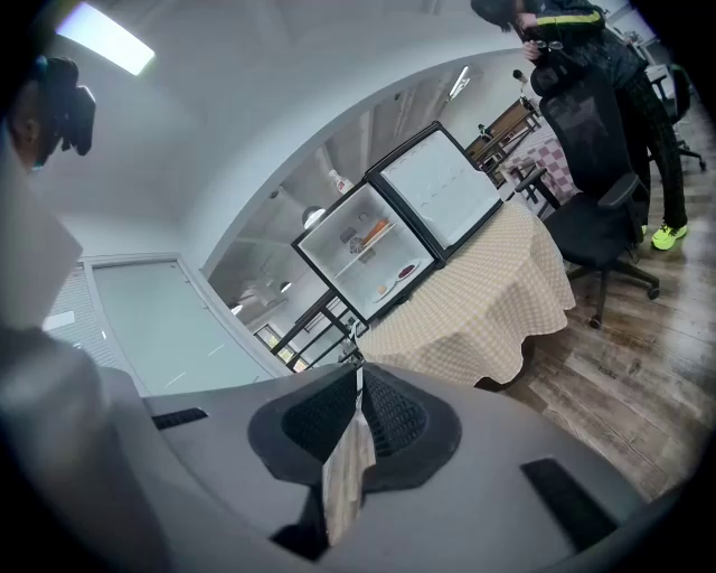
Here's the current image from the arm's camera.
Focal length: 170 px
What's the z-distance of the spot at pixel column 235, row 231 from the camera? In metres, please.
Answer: 1.497 metres
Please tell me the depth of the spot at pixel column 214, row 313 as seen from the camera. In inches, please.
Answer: 53.0 inches
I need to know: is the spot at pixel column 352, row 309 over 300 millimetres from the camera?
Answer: yes
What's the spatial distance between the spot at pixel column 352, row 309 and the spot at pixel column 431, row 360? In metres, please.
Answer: 0.360 metres
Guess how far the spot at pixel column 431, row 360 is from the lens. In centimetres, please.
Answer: 41.1 centimetres
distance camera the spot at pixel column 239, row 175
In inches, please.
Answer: 52.4 inches
